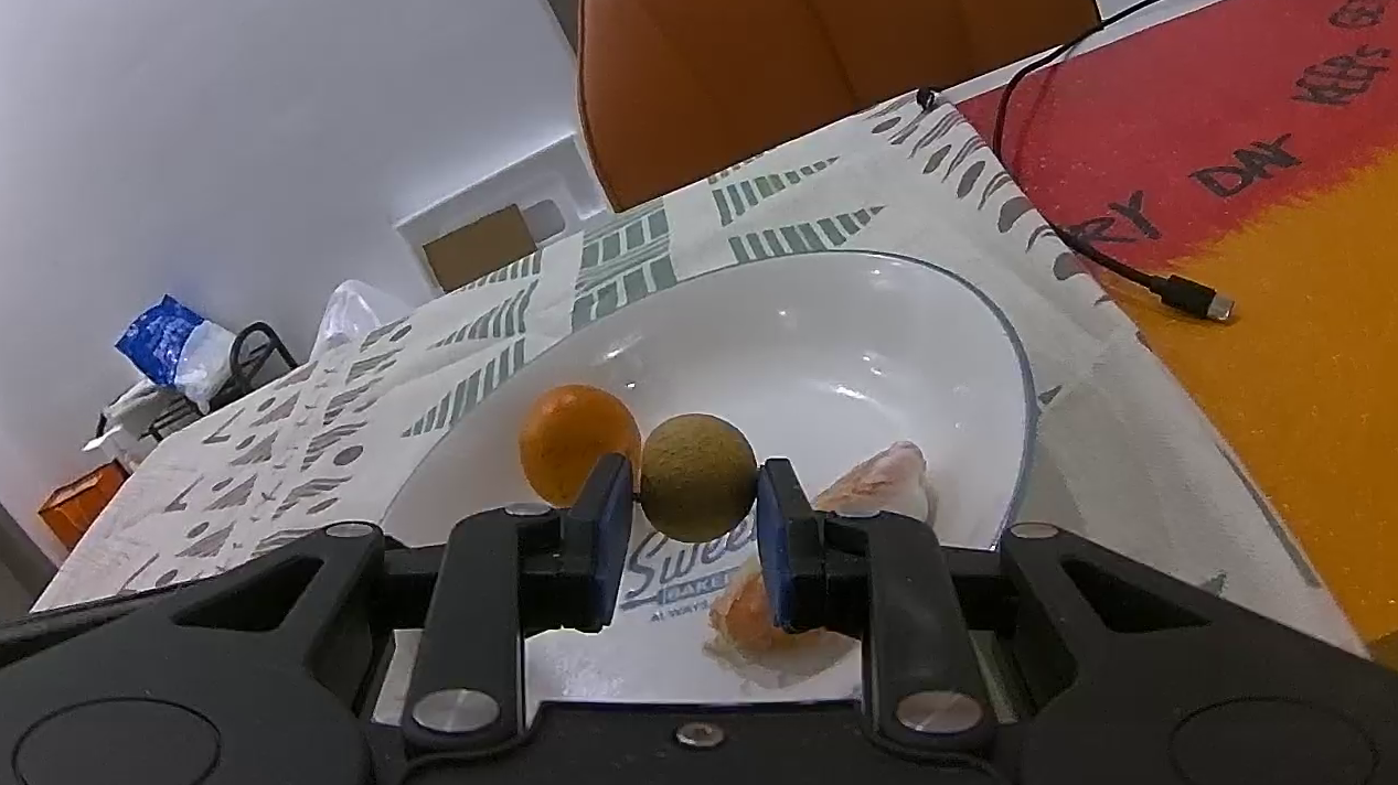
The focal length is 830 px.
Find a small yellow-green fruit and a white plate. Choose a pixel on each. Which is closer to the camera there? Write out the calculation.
Small yellow-green fruit: at (697, 466), depth ~ 12.9 cm
White plate: at (832, 357), depth ~ 26.3 cm
Depths: 12.9 < 26.3
Closer to the camera: small yellow-green fruit
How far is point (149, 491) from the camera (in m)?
0.502
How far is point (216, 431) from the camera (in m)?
0.541
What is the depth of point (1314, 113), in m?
0.286
